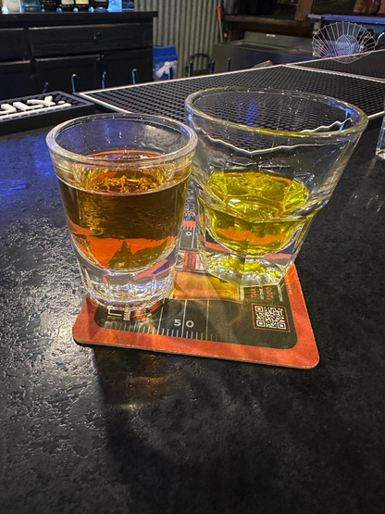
<question>Would you mind estimating how wide the shot glass at (124, 205) is? Give it in cm. Return JSON.</question>
<answer>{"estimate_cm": 4.6}</answer>
<question>How far away from the viewer does the drink coaster at (213, 319) sit? Give it in cm. Return JSON.</question>
<answer>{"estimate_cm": 21.0}</answer>
<question>Estimate how far from the lens the shot glass at (124, 205) is. Give it in cm. Return JSON.</question>
<answer>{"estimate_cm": 18.8}</answer>
<question>Compute the real length of the shot glass at (124, 205). Give it in cm. Return JSON.</question>
<answer>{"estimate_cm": 7.8}</answer>
<question>Please estimate how far the shot glass at (124, 205) lies from the glass with yellow-green liquid at (264, 174). Give it in cm. Return JSON.</question>
<answer>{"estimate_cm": 8.2}</answer>
